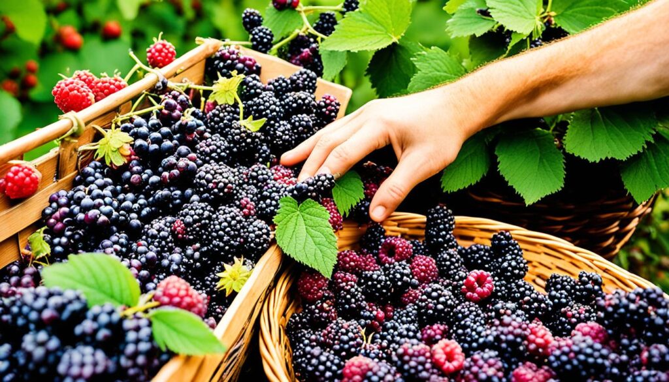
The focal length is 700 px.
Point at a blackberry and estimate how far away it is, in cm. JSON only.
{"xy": [440, 228], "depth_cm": 48.8}
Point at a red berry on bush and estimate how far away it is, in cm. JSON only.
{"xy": [72, 95], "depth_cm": 45.5}
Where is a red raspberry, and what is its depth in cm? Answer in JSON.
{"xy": [179, 296], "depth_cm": 35.9}
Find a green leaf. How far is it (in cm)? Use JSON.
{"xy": [95, 279], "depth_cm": 34.6}
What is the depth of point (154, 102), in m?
0.47
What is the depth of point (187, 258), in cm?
41.8
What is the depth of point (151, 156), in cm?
44.7
